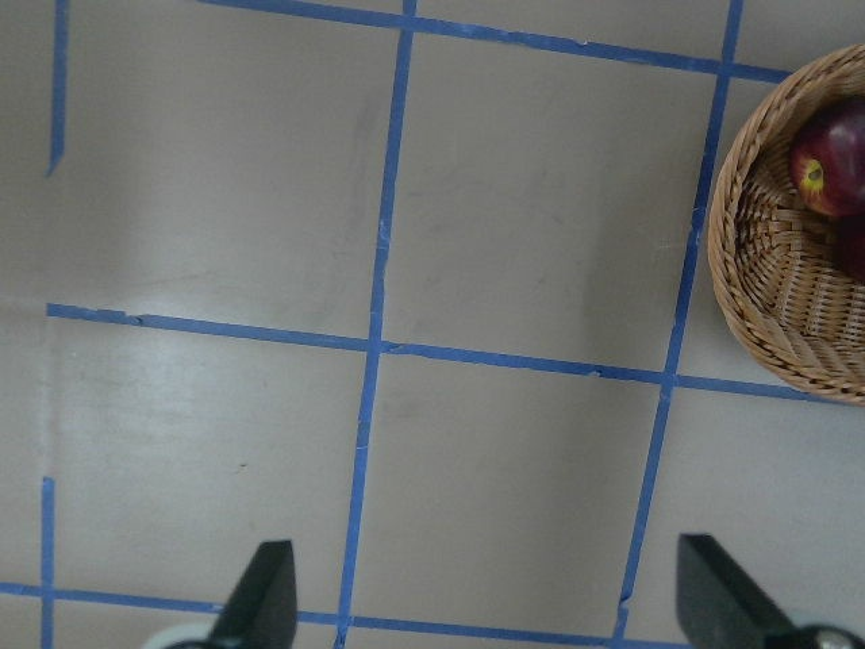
Q1. Looking at the image, how far left or right of the fingertips is the apple at (x=827, y=149)?
A1. right: 24.8 centimetres

Q2. vertical distance from gripper axis to the apple at (x=827, y=149) (gripper frame)?
A2. up: 14.5 centimetres

Q3. Project the fingertip-to-apple at (x=827, y=149) vector onto the approach axis: how long is it?
A3. roughly 27.4 centimetres

